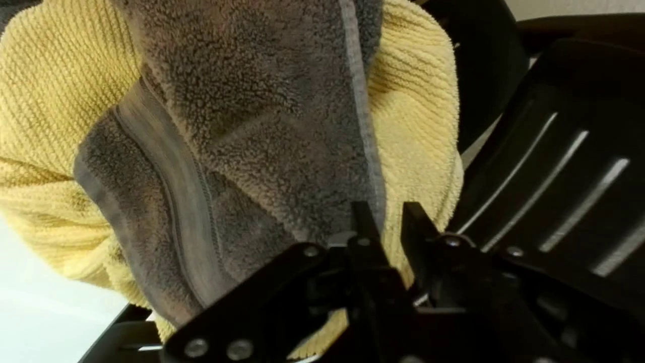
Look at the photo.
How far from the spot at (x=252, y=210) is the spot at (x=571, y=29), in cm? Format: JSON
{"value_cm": 23.4}
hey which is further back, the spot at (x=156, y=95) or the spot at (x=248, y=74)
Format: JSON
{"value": "spot at (x=156, y=95)"}
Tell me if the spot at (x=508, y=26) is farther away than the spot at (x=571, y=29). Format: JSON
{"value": true}
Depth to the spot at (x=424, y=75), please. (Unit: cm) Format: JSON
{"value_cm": 26.5}
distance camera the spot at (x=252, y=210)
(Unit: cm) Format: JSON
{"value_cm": 21.3}
